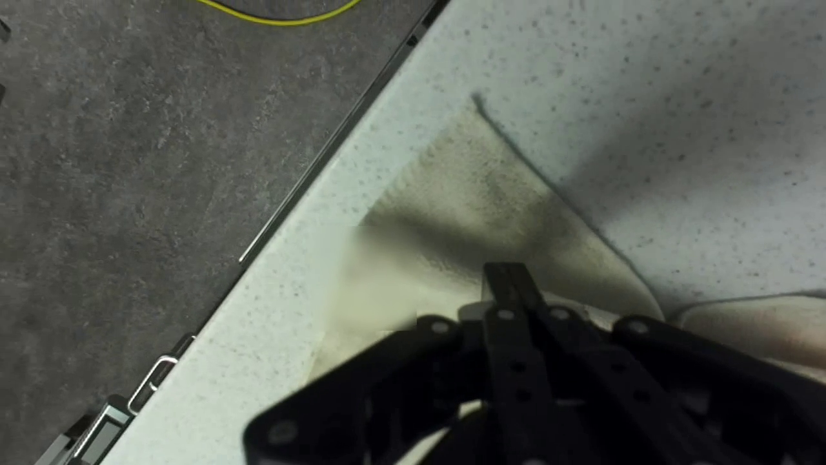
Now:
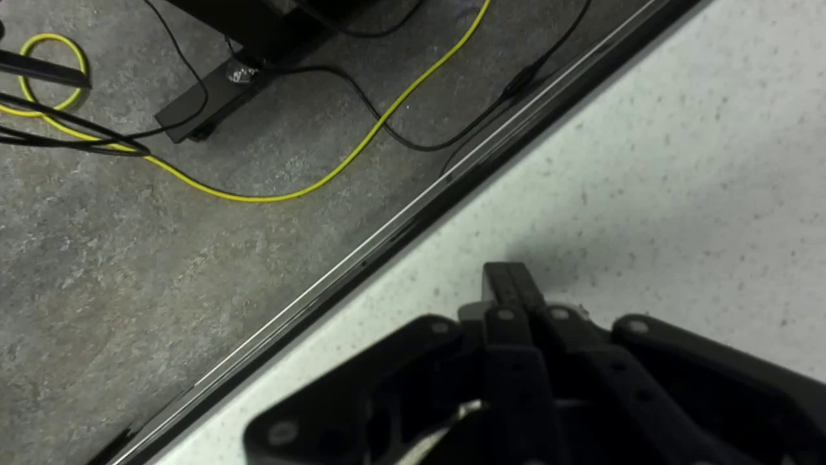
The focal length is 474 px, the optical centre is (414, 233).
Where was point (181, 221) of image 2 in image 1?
[242, 61]
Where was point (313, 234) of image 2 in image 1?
[375, 47]
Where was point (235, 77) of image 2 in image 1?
out of view
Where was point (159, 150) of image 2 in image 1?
out of view
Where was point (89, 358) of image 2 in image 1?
[203, 207]
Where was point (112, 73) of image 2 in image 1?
out of view
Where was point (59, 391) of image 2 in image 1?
[188, 238]
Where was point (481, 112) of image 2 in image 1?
out of view
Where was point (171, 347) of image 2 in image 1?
[269, 186]
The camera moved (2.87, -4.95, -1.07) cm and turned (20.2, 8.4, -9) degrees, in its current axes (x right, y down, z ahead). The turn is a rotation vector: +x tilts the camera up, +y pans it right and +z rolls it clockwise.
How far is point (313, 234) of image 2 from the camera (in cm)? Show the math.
Match in image 1: (375, 47)
Lens distortion: small
Without the rotation = (375, 47) rotated by (-20.2, -8.4, 9) degrees = (324, 212)
Shift in y = 212 - 234 = -22 px
Pixels from centre = 212 - 233 = -21 px
Depth = (focal length · move down - pixels from centre · move ahead) / shift = (474 · (-4.95) - (-21) · (-1.07)) / (-22) = (-2346.3 - 22.47) / (-22) = -2368.77 / (-22) = 107.7 cm
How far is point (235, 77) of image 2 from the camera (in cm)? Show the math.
Match in image 1: out of view, so can't triangulate
Depth ≈ 97.7 cm
